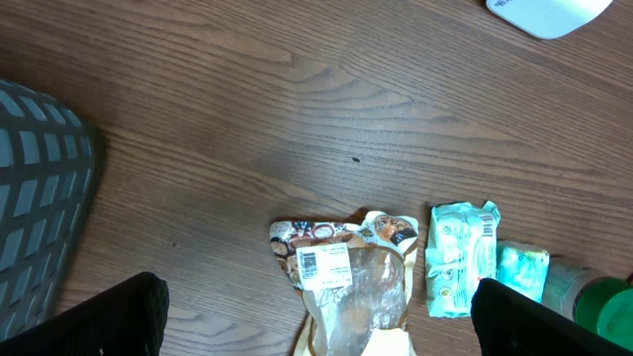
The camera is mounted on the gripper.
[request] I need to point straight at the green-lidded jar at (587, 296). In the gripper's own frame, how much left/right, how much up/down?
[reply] Move the gripper 25.7 cm right and 16.1 cm down.
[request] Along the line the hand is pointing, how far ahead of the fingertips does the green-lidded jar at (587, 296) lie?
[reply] About 15.3 cm along the axis.
